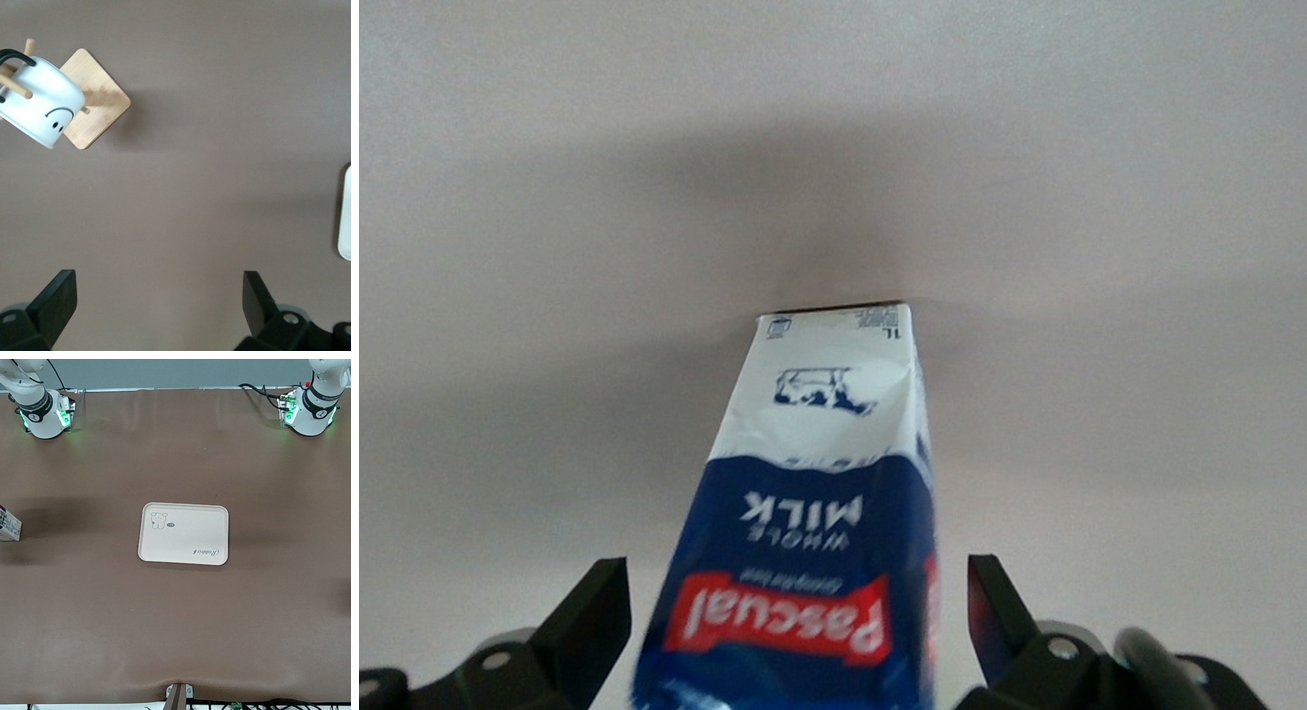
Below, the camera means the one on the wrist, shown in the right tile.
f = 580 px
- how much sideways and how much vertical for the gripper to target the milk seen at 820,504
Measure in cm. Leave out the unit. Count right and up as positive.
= 0.6, 1.6
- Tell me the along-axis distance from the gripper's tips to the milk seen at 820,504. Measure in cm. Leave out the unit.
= 0.5
